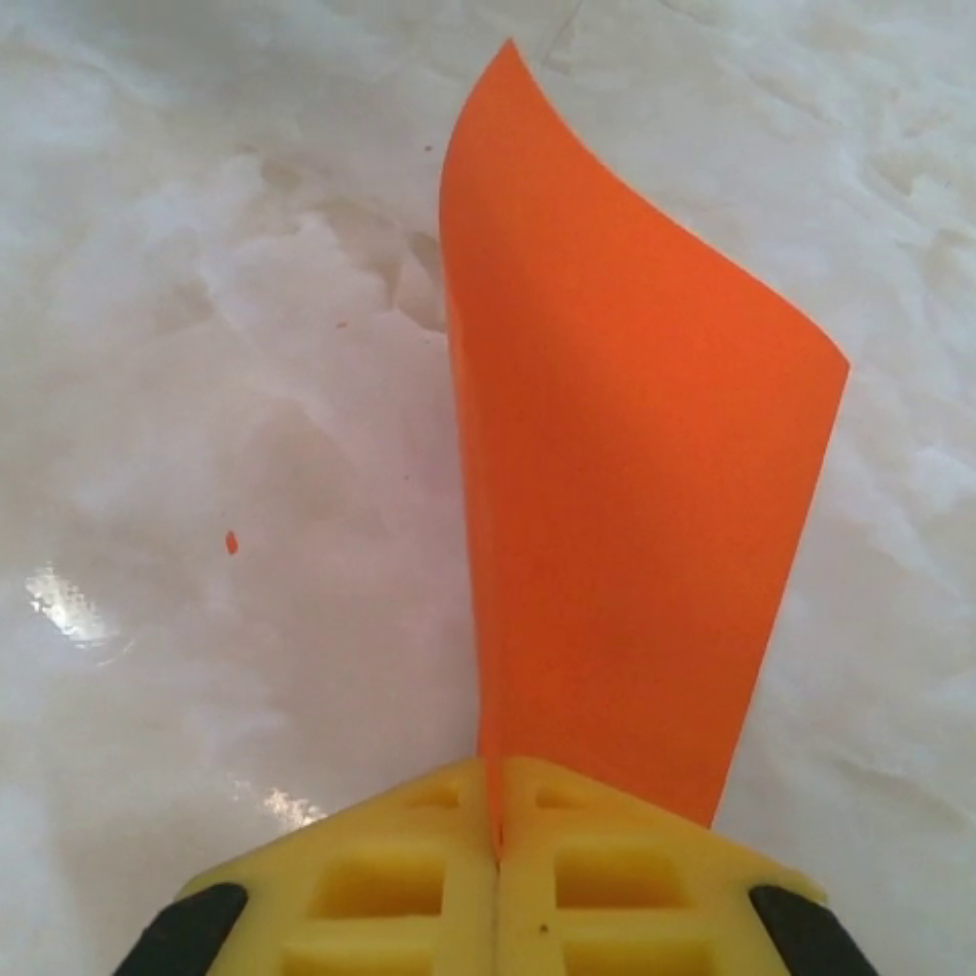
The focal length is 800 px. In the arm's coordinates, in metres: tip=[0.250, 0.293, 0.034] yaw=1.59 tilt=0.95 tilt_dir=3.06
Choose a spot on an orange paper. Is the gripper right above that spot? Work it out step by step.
Orange paper: pixel (649, 397)
Going straight down, the gripper lands at: (475, 824)
Gap right in the picture ≈ 0.033 m
Gap up in the picture ≈ 0.078 m
Picture right, in the arm's axes = (cos(yaw), sin(yaw)) = (cos(1.59), sin(1.59)) = (-0.019, 1.000)
Picture up, in the arm's axes = (-sin(yaw), cos(yaw)) = (-1.000, -0.019)
Move = gap right × picture right + gap up × picture up = 0.033 × (-0.019, 1.000) + 0.078 × (-1.000, -0.019) = (-0.079, 0.032) m
Target = tip + move = (0.250, 0.293) + (-0.079, 0.032) = (0.171, 0.325) m
Distance to move = √((-0.079)² + 0.032²) = 0.085 m
Lined up (within 0.02 m)? 0.085 ≥ 0.02, so no
